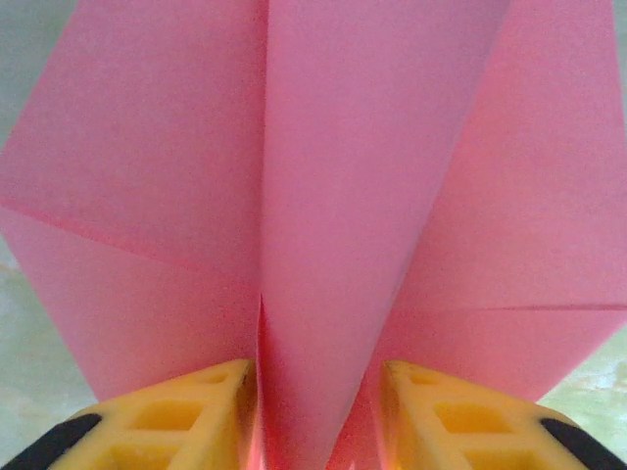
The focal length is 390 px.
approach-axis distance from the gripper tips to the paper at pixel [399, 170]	0.020 m
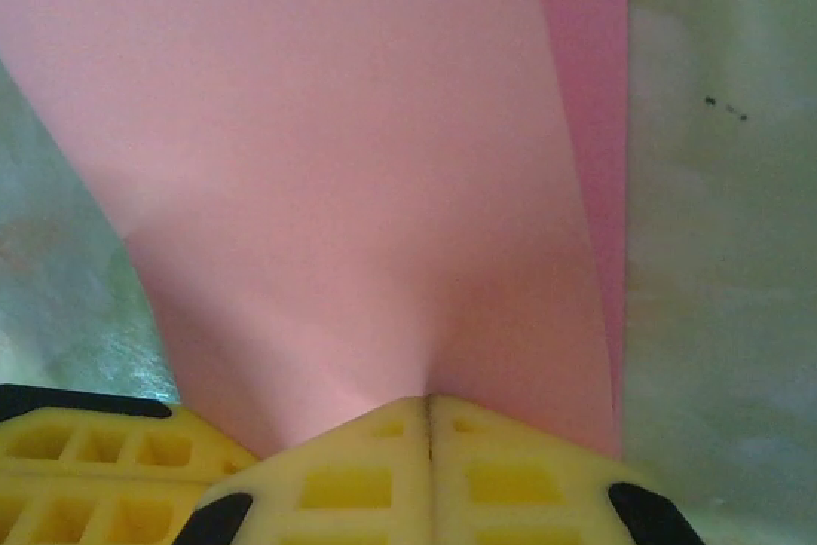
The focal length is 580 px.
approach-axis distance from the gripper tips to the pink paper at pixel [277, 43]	0.017 m
